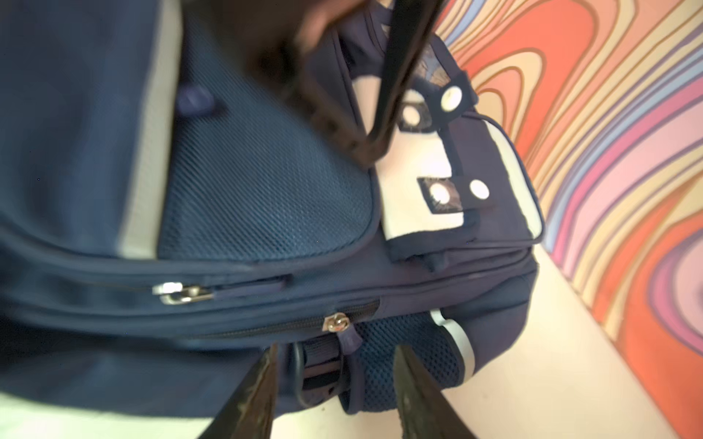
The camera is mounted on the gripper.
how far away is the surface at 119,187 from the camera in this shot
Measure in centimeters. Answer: Approx. 7.7 centimetres.
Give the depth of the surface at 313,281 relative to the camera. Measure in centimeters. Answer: Approx. 11.3 centimetres.
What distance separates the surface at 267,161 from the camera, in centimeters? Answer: Approx. 10.9 centimetres.
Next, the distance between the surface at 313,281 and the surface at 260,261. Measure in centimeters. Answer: Approx. 3.0 centimetres.
